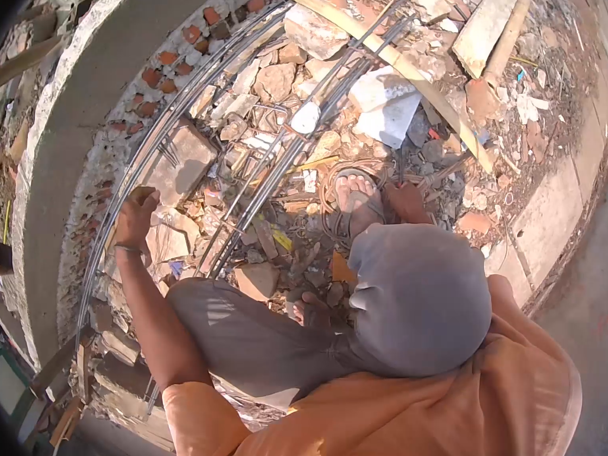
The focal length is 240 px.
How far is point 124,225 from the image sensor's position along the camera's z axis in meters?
0.315

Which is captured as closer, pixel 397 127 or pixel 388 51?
pixel 388 51

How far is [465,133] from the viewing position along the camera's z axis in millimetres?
415

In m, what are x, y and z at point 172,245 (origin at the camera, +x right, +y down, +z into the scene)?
(-0.369, 0.049, 0.609)

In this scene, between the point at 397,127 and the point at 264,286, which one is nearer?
the point at 397,127

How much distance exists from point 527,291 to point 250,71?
1.384m

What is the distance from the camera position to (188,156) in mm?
494

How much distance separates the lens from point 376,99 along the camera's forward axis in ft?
1.322

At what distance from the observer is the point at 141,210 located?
35.6cm

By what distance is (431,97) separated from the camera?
1.295 feet

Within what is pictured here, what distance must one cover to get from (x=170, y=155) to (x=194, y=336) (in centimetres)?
40.0

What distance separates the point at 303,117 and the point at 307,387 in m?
0.461

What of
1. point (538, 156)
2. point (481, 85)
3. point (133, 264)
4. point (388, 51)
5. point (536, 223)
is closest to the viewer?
point (133, 264)

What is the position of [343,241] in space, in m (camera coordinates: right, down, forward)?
(0.102, 0.036, 0.628)

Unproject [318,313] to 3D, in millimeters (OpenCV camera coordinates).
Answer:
(36, 235, 645)

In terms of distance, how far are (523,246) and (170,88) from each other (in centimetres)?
128.4

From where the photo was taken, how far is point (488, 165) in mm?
433

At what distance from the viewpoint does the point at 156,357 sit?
258mm

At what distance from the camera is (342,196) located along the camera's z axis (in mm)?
546

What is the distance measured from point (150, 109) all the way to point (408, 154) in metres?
0.659

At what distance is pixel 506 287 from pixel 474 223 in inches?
20.83

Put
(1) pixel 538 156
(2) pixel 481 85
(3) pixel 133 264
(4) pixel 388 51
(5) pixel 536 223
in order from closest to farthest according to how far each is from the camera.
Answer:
(3) pixel 133 264
(4) pixel 388 51
(2) pixel 481 85
(1) pixel 538 156
(5) pixel 536 223
